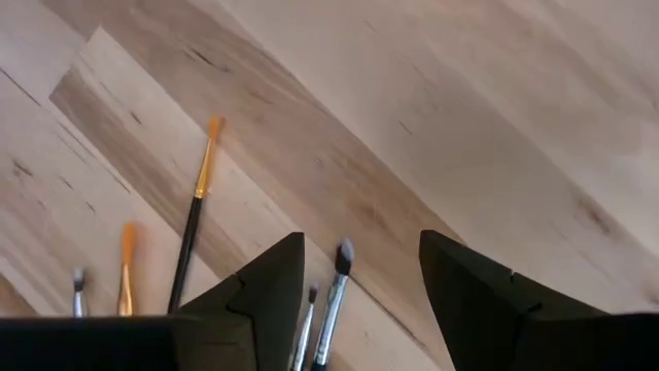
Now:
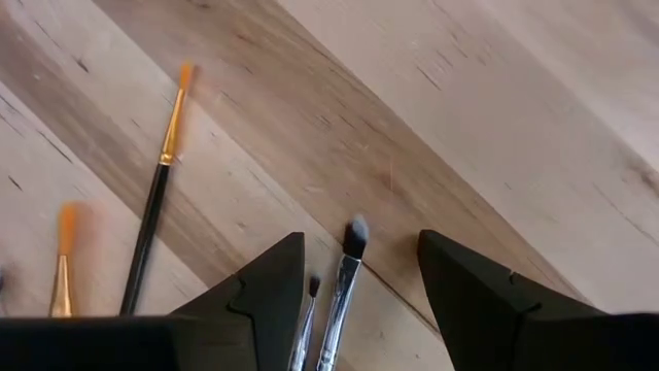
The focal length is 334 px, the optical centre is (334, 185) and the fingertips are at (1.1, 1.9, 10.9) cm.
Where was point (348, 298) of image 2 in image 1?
[338, 305]
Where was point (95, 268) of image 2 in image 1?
[149, 274]
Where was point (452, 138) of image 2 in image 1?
[425, 178]
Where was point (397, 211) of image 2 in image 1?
[378, 237]
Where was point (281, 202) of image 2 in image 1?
[287, 227]
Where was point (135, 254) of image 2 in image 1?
[178, 265]
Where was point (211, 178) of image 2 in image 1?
[233, 207]
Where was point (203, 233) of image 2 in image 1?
[228, 250]
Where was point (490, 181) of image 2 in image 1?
[456, 214]
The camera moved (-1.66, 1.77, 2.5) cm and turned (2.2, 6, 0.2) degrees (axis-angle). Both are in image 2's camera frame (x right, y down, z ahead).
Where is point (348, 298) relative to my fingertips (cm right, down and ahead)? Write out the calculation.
In image 1: (338, 305)
Lens distortion: small
With the camera's turn undone = (338, 305) rotated by (-2.2, -6, -0.2) degrees = (303, 320)
Parallax in x = 303 - 348 = -45 px
Pixels from centre = 303 - 334 = -31 px
Depth = (focal length × move right - pixels from centre × move ahead) / parallax = (334 × (-1.66) - (-31) × 2.5) / (-45) = (-554.44 - (-77.5)) / (-45) = -476.94 / (-45) = 10.6 cm
Right of the camera = (x - centre x) × depth / focal length = (348 - 334) × 10.6 / 334 = 0.4 cm
Down from the camera = (y - centre y) × depth / focal length = (298 - 185) × 10.6 / 334 = 3.6 cm
From the fingertips = (right, down, depth) - fingertips = (0.4, 3.6, 10.6) - (1.1, 1.9, 10.9) = (-0.7, 1.7, -0.3) cm
Would the fingertips close on that exact spot? maybe
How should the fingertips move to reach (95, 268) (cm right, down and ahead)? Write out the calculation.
In image 1: (149, 274)
Lens distortion: small
With the camera's turn undone = (149, 274) rotated by (-2.2, -6, -0.2) degrees = (98, 295)
Parallax in y = 295 - 268 = 27 px
Pixels from centre = 295 - 185 = 110 px
Depth = (focal length × move down - pixels from centre × move ahead) / parallax = (334 × 1.77 - 110 × 2.5) / 27 = (591.18 - 275) / 27 = 316.18 / 27 = 11.7 cm
Right of the camera = (x - centre x) × depth / focal length = (95 - 334) × 11.7 / 334 = -8.4 cm
Down from the camera = (y - centre y) × depth / focal length = (268 - 185) × 11.7 / 334 = 2.9 cm
From the fingertips = (right, down, depth) - fingertips = (-8.4, 2.9, 11.7) - (1.1, 1.9, 10.9) = (-9.5, 1.0, 0.8) cm
Would the fingertips close on that exact spot? no
